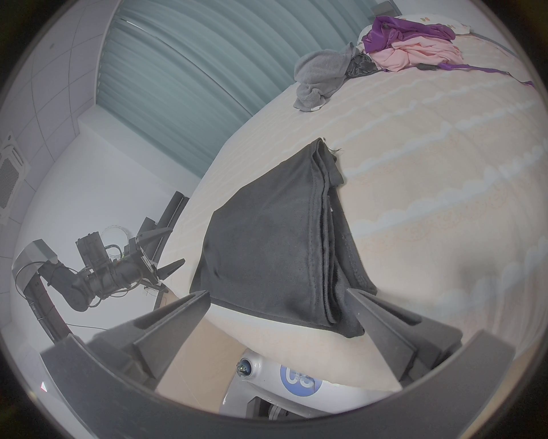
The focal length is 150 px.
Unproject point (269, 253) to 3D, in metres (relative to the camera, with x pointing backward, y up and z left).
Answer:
(-0.161, -0.037, 0.005)

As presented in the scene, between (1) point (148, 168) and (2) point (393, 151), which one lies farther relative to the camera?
(1) point (148, 168)

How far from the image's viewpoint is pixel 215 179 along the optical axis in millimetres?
682

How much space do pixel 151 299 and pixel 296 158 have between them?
3.24 meters

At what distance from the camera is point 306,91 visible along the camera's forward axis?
11.67 inches

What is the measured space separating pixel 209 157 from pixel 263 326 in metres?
2.46

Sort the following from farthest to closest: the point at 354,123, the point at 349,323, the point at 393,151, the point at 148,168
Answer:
1. the point at 148,168
2. the point at 354,123
3. the point at 393,151
4. the point at 349,323

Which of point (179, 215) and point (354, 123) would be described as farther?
point (179, 215)

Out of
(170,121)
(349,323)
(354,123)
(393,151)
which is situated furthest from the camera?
(170,121)

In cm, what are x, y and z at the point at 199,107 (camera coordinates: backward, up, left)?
(-141.0, 135.0, 89.6)

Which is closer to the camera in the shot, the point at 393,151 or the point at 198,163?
the point at 393,151

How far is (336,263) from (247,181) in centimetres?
31.6

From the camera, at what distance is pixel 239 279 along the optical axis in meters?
0.18

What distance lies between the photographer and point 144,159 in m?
1.83

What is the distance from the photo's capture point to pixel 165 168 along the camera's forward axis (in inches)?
81.99

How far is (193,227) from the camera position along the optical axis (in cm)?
54.0

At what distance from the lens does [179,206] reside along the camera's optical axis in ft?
7.36

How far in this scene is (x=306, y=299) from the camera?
0.362 feet

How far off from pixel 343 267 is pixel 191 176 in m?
2.91

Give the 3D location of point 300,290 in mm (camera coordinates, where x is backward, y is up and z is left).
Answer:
(-118, -59, -22)

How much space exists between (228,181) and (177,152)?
2336 millimetres

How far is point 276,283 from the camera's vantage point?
13.9 centimetres

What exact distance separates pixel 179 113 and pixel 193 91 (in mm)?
396
